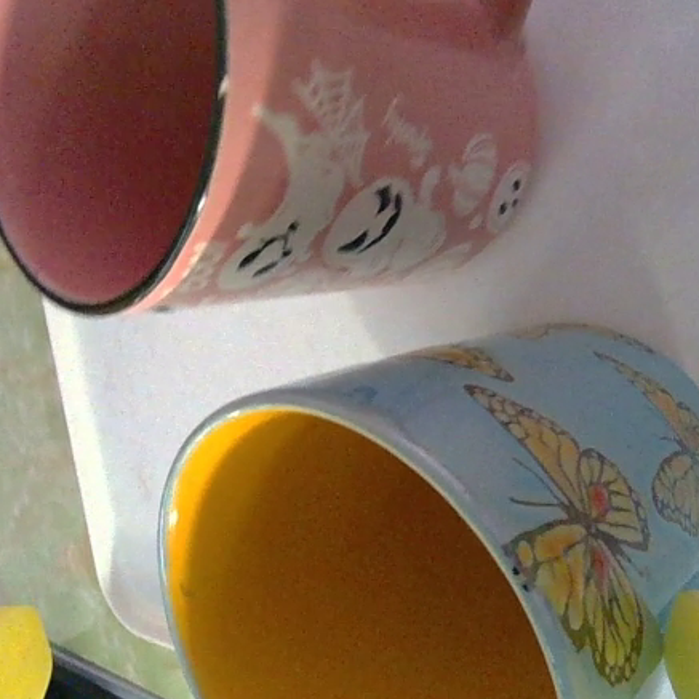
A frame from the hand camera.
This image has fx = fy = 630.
Input: If the gripper drifted off the butterfly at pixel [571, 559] and ended up over the pink cup, which way did it drift, left or right?
a. right
b. left
Output: b.
Input: A person facing toward the camera: which side of the butterfly is the pink cup on for them, left or right?
a. left
b. right
Output: b.
Input: Which of the pink cup or the butterfly survives longer if the picture is cropped upward from its bottom?
a. the butterfly
b. the pink cup
Output: b.
